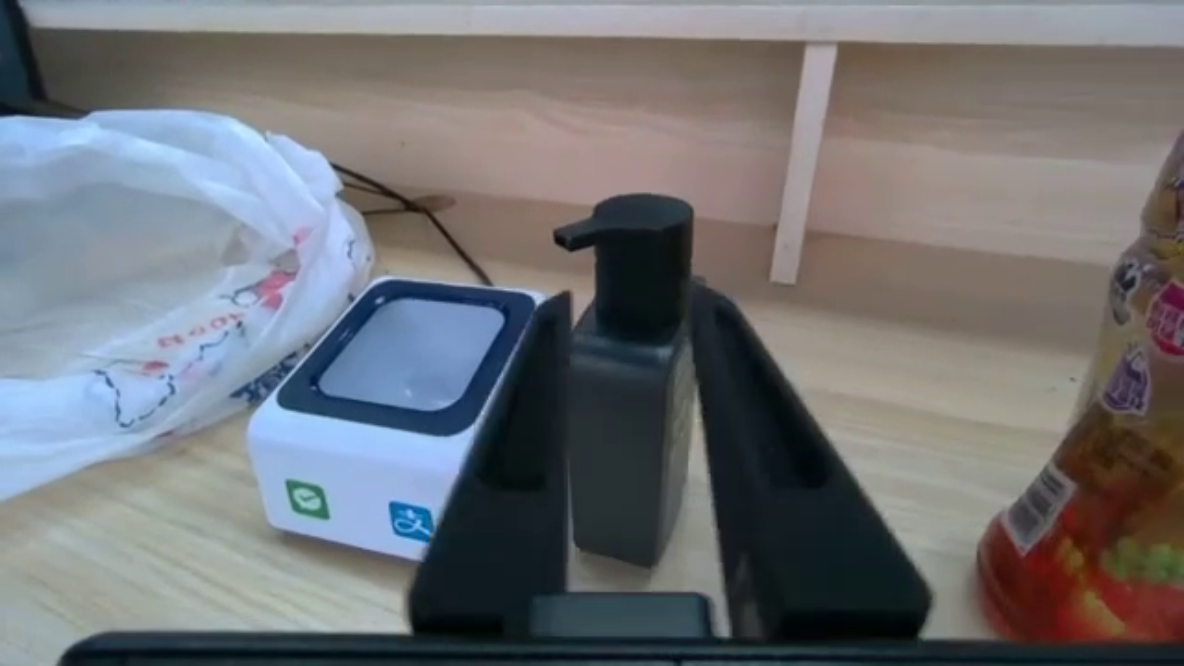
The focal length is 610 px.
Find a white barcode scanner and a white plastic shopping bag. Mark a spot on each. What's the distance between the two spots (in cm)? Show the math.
White barcode scanner: at (363, 426), depth ~ 22.2 cm
White plastic shopping bag: at (187, 252), depth ~ 48.2 cm
Gap across the image ~ 25.6 cm
Depth gap = 48.2 - 22.2 = 26.0 cm
Straight-line distance = sqrt(gap across the image**2 + depth gap**2) = sqrt(25.6**2 + 26.0**2) = 36.5 cm
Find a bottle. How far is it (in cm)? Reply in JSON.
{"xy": [631, 391], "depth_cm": 18.3}
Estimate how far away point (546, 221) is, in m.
0.536
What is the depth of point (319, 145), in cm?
64.1
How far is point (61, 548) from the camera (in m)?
0.258
